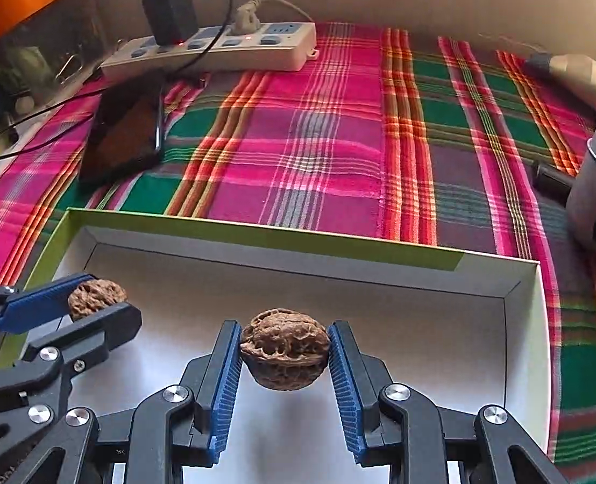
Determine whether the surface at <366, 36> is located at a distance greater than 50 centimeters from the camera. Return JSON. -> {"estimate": false}
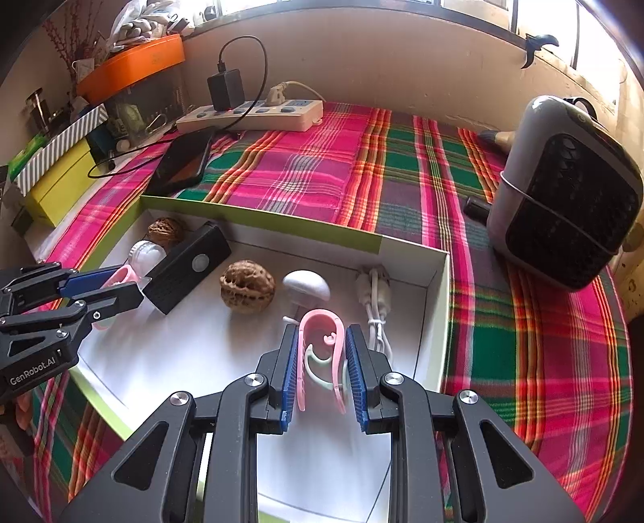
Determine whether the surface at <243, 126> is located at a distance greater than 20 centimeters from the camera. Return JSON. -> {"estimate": true}
